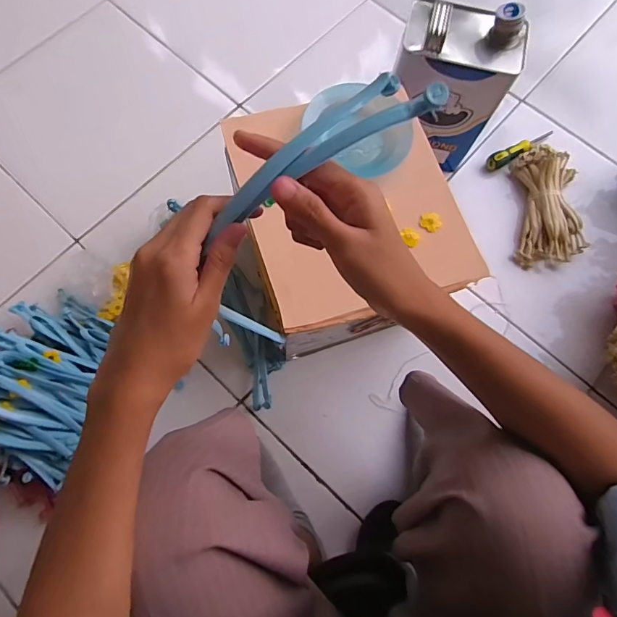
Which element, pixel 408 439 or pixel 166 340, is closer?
pixel 166 340

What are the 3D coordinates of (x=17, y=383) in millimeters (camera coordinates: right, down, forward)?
(-370, 94, 537)

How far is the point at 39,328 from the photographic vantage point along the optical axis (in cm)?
63.4

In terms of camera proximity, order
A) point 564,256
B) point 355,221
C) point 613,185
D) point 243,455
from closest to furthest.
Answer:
point 355,221 → point 243,455 → point 564,256 → point 613,185

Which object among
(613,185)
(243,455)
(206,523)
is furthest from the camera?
(613,185)

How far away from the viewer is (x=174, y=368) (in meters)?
0.252

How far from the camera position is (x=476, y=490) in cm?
28.3

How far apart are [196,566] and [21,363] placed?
0.421m

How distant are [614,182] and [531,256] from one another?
0.275 m

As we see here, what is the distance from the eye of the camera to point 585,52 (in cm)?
123.6

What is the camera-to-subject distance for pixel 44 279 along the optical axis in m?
0.688

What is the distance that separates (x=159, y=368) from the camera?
24.6 centimetres

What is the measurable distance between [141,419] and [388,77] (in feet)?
0.800

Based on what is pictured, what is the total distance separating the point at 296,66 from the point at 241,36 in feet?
0.637

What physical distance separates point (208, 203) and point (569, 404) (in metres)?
0.262

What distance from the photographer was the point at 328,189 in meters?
0.239

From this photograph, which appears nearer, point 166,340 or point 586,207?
point 166,340

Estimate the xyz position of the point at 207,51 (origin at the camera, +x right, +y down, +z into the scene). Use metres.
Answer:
(-0.282, -0.714, 1.145)

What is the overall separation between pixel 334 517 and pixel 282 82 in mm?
1004

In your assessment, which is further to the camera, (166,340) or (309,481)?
(309,481)

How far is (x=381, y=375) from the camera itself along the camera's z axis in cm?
67.5

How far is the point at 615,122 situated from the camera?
128.1 centimetres

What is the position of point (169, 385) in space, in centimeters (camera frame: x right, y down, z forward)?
(-8.3, 4.5, 25.4)
